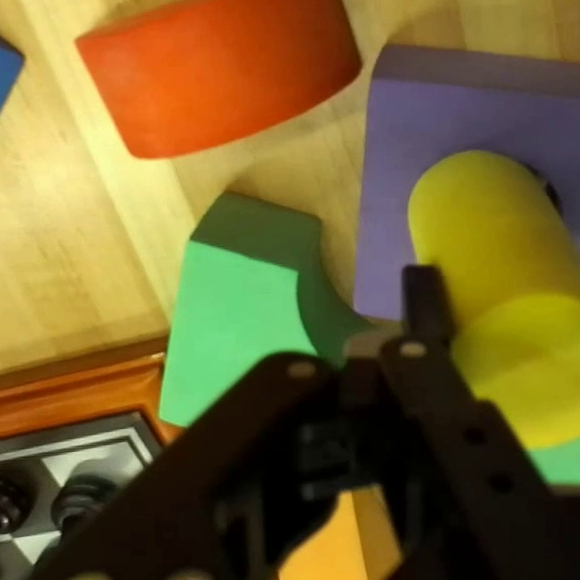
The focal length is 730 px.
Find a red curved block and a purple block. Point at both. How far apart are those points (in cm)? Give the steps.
Red curved block: pixel (210, 68), depth ≈ 19.3 cm
Purple block: pixel (567, 116), depth ≈ 19.5 cm
Difference across the image ≈ 9.5 cm
Depth difference = 19.5 - 19.3 = 0.2 cm
Distance = √(difference across the image² + depth difference²) = √(9.5² + 0.2²) = 9.5 cm
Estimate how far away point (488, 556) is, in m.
0.07
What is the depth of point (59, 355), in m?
0.30
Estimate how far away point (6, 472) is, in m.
0.30
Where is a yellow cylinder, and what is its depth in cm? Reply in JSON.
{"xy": [540, 344], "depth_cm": 14.2}
